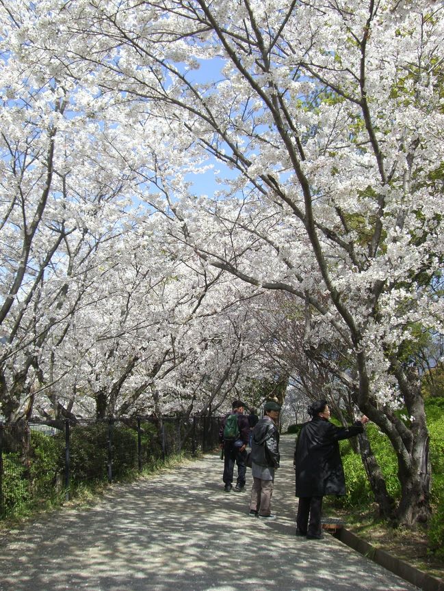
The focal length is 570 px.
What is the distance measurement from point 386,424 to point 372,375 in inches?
33.2

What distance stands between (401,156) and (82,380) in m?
8.39

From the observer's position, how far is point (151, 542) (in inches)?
243

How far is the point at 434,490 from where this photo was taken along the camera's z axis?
660 cm

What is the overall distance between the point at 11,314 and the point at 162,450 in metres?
6.15

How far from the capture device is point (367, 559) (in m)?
5.91

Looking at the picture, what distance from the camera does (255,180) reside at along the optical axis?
676cm

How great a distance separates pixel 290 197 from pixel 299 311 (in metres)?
5.59

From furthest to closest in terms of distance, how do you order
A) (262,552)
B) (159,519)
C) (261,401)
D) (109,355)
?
1. (261,401)
2. (109,355)
3. (159,519)
4. (262,552)

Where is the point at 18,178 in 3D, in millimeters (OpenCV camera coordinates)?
(-2900, -1670, 8094)

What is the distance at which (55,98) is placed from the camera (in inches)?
304

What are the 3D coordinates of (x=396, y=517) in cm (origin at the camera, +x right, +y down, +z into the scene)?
(206, 262, 669)

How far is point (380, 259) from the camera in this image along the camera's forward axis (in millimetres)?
6811

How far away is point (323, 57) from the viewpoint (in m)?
6.60

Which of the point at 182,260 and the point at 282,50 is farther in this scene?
the point at 182,260

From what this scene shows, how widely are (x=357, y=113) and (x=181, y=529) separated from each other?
5763 mm

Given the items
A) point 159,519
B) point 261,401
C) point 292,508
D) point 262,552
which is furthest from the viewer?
point 261,401

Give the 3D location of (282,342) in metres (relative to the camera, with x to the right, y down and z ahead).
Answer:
(1.42, 1.10, 13.18)

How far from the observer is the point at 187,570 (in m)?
5.09

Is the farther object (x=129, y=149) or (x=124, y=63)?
(x=129, y=149)

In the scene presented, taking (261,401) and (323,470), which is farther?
(261,401)

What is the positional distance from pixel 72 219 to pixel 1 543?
4.75m

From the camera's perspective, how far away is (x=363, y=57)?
5541 mm
